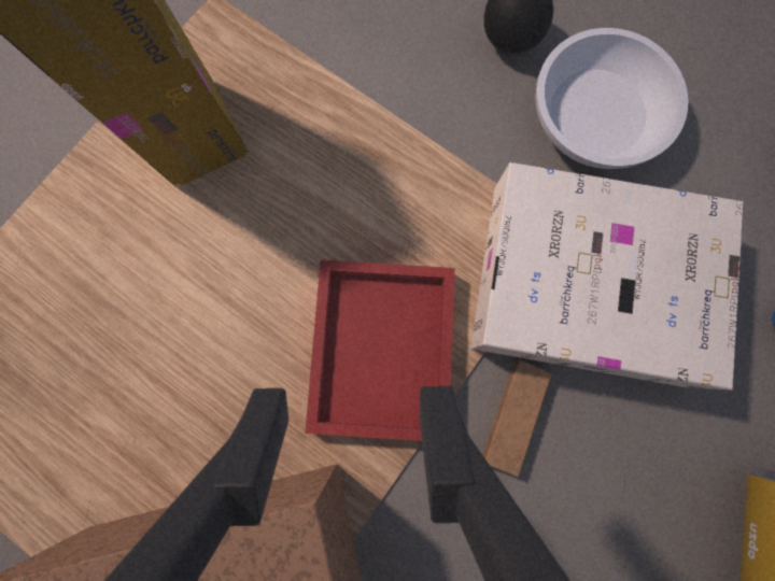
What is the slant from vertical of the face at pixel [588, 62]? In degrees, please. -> 41
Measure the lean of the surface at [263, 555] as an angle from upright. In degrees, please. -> 90
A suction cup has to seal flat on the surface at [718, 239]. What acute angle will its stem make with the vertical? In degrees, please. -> 0
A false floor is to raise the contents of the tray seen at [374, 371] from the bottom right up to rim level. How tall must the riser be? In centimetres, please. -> 0.9
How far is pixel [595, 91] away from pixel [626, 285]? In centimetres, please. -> 14.4
